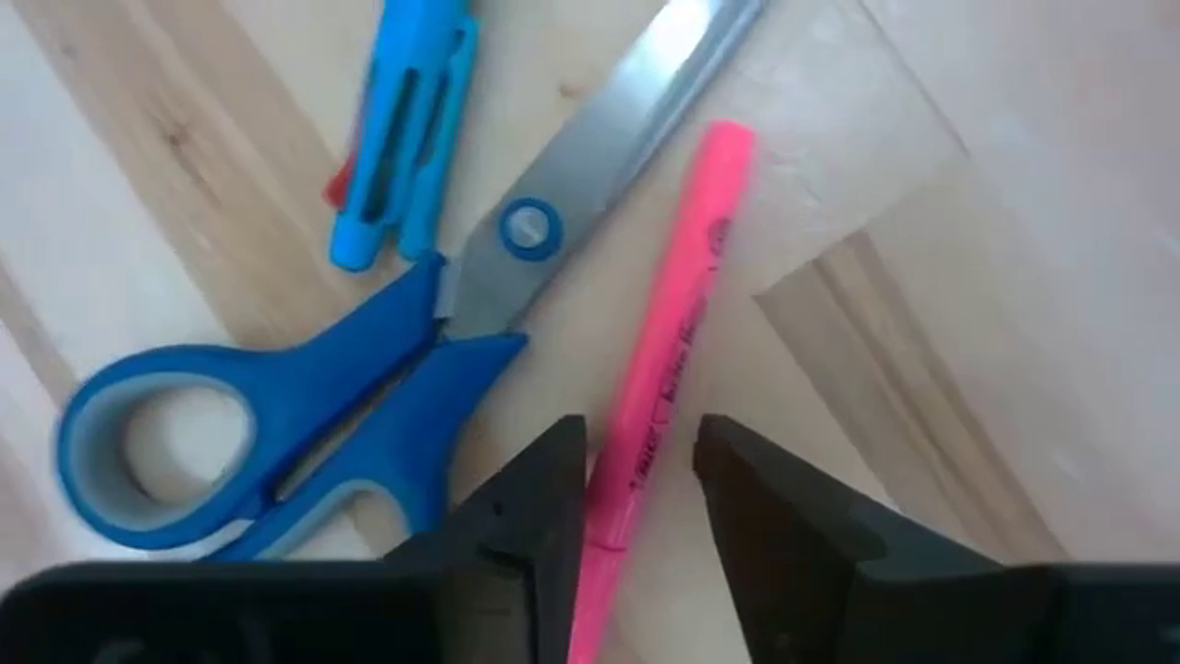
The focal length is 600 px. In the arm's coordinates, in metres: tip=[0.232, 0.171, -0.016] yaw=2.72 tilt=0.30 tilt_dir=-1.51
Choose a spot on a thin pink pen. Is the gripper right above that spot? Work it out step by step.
Thin pink pen: pixel (719, 176)
Where the gripper would land: (650, 437)
Error right in the image ≈ 0.011 m
Error up in the image ≈ 0.047 m
Image right, in the arm's axes = (cos(yaw), sin(yaw)) = (cos(2.72), sin(2.72)) = (-0.912, 0.409)
Image up, in the arm's axes = (-sin(yaw), cos(yaw)) = (-0.409, -0.912)
Move = error right * image right + error up * image up = 0.011 * (-0.912, 0.409) + 0.047 * (-0.409, -0.912) = (-0.029, -0.038) m
New position = tip + move = (0.232, 0.171) + (-0.029, -0.038) = (0.203, 0.133) m
Distance to move = sqrt((-0.029)^2 + (-0.038)^2) = 0.048 m
Lined up (within 0.02 m)? 0.048 >= 0.02, so no
